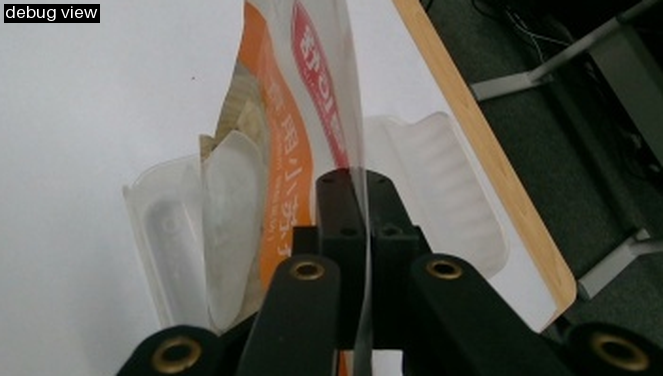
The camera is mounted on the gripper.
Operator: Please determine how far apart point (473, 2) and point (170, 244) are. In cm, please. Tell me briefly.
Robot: Around 179.2 cm.
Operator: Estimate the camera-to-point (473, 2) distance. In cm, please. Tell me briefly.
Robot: About 171.5 cm.
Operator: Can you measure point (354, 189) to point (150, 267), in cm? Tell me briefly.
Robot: roughly 22.8 cm
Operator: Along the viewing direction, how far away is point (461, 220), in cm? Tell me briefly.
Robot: It's 33.1 cm away.
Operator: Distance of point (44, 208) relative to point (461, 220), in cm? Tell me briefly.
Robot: Just about 30.0 cm.
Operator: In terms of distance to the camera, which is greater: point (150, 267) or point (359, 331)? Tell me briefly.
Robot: Point (150, 267) is farther.
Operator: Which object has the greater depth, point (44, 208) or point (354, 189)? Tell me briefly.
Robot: Farther: point (44, 208)
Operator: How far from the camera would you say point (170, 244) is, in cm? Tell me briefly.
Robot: 28.8 cm from the camera.
